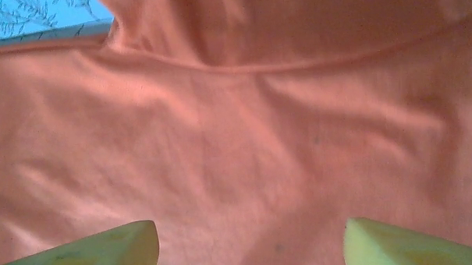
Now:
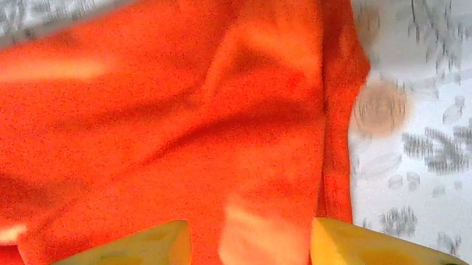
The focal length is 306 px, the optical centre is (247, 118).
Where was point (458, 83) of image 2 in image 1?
out of view
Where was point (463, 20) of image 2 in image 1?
out of view
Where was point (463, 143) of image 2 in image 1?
out of view
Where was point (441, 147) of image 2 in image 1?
out of view
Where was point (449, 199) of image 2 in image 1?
out of view
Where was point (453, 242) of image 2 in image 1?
out of view
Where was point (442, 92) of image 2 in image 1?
out of view
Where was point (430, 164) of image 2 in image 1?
out of view
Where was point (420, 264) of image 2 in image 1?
on the gripper
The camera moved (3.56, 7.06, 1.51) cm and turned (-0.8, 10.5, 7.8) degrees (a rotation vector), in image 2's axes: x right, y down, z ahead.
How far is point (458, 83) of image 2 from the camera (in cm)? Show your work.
Same point in image 1: out of view, so can't triangulate
Estimated depth ~ 13.6 cm
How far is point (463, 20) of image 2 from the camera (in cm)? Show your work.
Same point in image 1: out of view, so can't triangulate
Estimated depth ~ 12.9 cm
